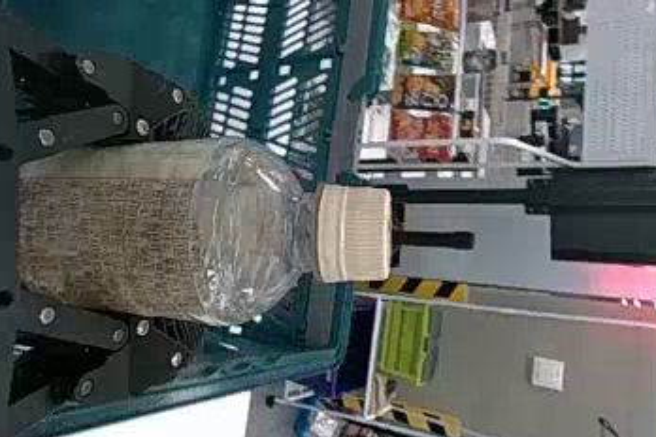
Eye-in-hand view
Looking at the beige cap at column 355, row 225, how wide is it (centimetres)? The width across the beige cap at column 355, row 225 works out to 2.4 cm.
